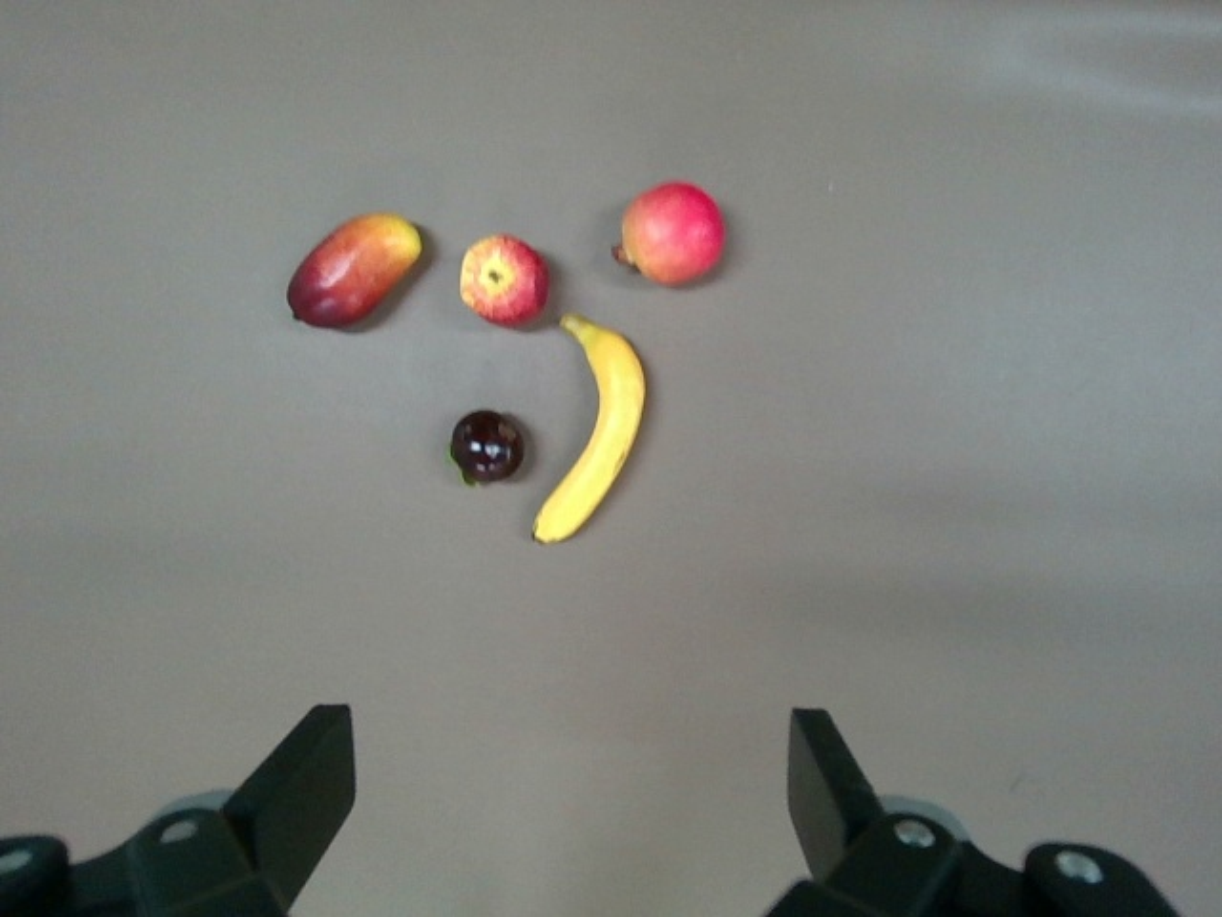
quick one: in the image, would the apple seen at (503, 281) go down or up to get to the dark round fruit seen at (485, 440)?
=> Down.
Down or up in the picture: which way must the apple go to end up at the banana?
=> Down.
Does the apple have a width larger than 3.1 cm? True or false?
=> True.
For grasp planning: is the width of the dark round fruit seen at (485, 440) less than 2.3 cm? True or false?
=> False.
